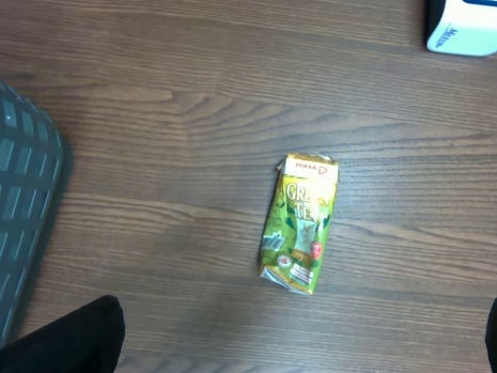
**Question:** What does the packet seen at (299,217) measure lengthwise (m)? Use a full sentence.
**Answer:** The overall length of the packet seen at (299,217) works out to 0.131 m.

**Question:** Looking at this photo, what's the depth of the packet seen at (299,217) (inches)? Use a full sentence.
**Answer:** The camera sees the packet seen at (299,217) at a depth of 13.4 in.

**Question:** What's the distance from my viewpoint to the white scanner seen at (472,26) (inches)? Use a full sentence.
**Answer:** From the viewpoint of this photo, the white scanner seen at (472,26) is 14.4 in away.

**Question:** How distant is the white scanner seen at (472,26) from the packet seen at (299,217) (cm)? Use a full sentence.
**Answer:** The Euclidean distance from the packet seen at (299,217) to the white scanner seen at (472,26) measures 27.3 cm.

